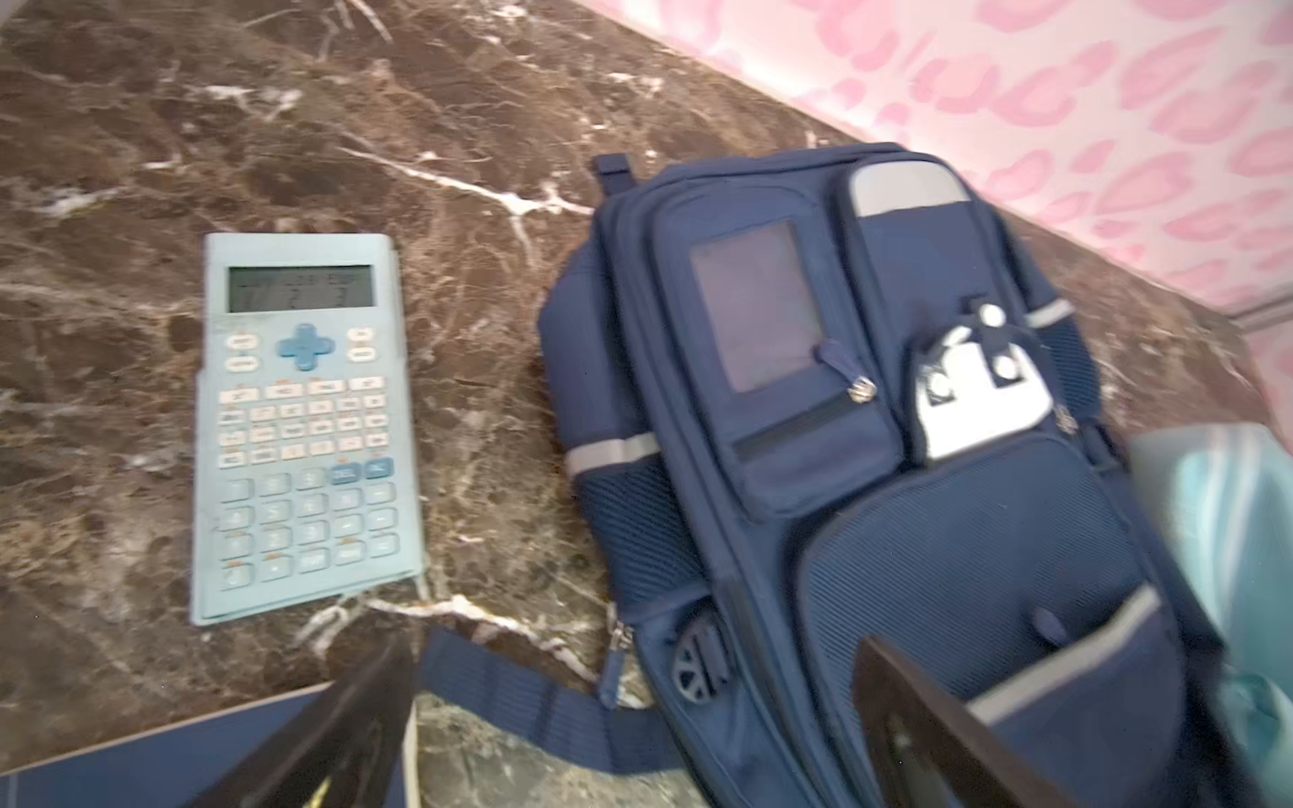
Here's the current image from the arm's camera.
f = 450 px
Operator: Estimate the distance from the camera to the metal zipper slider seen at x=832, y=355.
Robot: Close to 251 millimetres.
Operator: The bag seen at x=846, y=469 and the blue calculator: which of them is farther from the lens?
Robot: It's the bag.
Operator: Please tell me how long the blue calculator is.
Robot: Around 162 millimetres long.
